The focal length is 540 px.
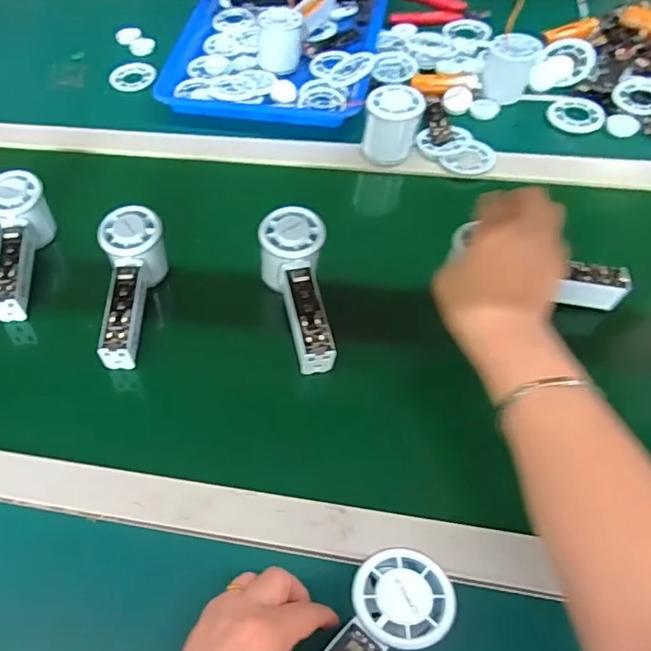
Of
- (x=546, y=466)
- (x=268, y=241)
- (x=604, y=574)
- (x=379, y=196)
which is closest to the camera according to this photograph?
(x=604, y=574)

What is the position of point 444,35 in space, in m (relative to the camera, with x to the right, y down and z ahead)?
(0.133, -0.354, 0.821)

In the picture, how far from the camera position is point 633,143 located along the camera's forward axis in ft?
2.393

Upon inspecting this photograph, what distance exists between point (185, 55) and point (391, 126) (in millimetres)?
330

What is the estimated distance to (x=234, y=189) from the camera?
2.443ft

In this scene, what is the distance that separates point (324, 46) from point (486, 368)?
22.38 inches

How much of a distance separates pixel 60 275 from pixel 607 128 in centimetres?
63.3

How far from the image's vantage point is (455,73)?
763 millimetres

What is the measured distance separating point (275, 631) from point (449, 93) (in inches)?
25.42

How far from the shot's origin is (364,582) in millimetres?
323

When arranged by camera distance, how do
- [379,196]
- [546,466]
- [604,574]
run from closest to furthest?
[604,574]
[546,466]
[379,196]

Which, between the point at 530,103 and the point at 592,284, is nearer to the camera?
the point at 592,284

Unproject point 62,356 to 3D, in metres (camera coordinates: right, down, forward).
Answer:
(-0.293, 0.035, 0.561)

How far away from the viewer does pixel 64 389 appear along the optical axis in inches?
22.08

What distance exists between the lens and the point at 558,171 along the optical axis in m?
0.681

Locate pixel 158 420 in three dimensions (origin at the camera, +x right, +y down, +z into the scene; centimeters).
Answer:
(-18.8, 10.7, 57.0)

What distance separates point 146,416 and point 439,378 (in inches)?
12.30

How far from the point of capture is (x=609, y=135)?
0.730 m

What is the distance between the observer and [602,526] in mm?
311

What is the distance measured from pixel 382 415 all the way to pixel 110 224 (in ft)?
1.076

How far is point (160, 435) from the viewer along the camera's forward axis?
0.563 m

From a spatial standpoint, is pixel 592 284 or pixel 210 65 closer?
pixel 592 284

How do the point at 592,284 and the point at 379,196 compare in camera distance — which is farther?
the point at 379,196
